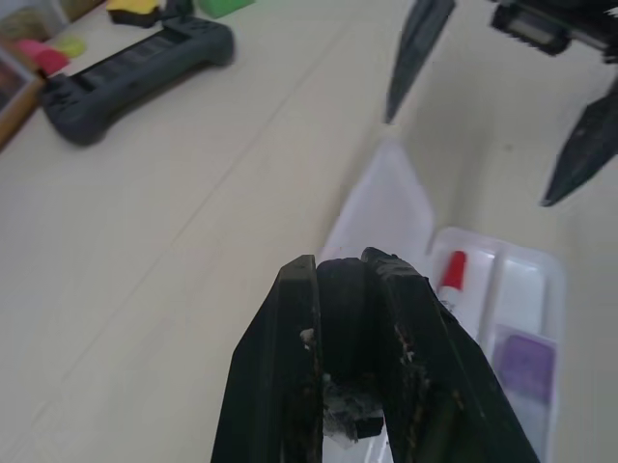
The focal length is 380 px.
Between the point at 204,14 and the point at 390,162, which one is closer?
the point at 390,162

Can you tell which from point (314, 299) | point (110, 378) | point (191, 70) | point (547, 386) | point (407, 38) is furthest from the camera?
point (191, 70)

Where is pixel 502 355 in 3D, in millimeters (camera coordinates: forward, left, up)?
(230, -119, -73)

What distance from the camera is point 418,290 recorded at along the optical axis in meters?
0.072

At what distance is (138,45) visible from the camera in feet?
1.399

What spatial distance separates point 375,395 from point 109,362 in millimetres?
238

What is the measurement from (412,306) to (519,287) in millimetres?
224

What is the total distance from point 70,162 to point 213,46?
18.9 cm

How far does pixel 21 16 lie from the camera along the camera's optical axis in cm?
47.4

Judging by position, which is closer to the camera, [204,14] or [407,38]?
[407,38]

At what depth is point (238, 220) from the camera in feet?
1.021

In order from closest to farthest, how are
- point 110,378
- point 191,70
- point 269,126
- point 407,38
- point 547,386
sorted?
point 407,38
point 547,386
point 110,378
point 269,126
point 191,70

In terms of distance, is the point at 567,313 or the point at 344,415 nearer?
the point at 344,415

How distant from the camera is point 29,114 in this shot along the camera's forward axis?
418 mm

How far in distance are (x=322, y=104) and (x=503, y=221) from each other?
20.1 cm

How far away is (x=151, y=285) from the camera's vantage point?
28.6cm

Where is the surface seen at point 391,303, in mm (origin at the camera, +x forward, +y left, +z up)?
(69, -15, -12)

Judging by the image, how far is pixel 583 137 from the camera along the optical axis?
14.1cm

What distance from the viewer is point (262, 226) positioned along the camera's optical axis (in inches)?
12.05

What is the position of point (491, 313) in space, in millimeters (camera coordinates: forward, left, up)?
(246, -120, -51)

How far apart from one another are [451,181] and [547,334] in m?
0.133

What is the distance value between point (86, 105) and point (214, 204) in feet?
0.554

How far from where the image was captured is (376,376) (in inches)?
3.00
